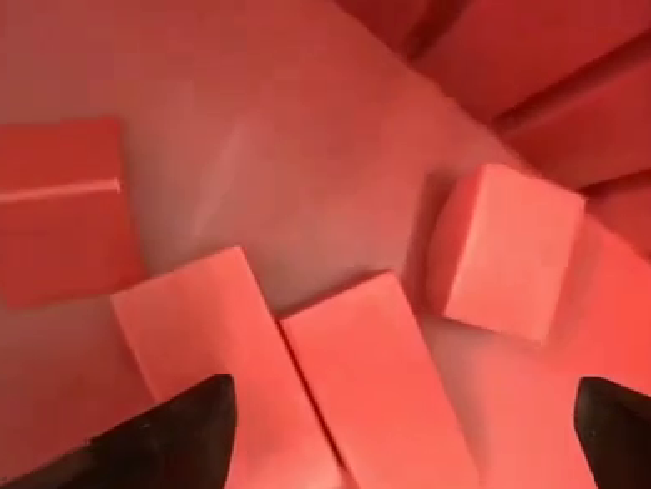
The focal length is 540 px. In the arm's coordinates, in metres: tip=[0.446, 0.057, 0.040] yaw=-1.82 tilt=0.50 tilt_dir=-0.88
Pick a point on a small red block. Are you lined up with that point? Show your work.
Small red block: at (511, 216)
Going straight down, the gripper lands at: (376, 390)
Offset right in the image ≈ 0.035 m
Offset up in the image ≈ 0.043 m
Image right, in the arm's axes = (cos(yaw), sin(yaw)) = (cos(-1.82), sin(-1.82)) = (-0.247, -0.969)
Image up, in the arm's axes = (-sin(yaw), cos(yaw)) = (0.969, -0.247)
Move = offset right × image right + offset up × image up = 0.035 × (-0.247, -0.969) + 0.043 × (0.969, -0.247) = (0.033, -0.045) m
New position = tip + move = (0.446, 0.057) + (0.033, -0.045) = (0.479, 0.012) m
Length of the move = √(0.033² + (-0.045)²) = 0.056 m
Lined up (within 0.02 m)? 0.056 ≥ 0.02, so no
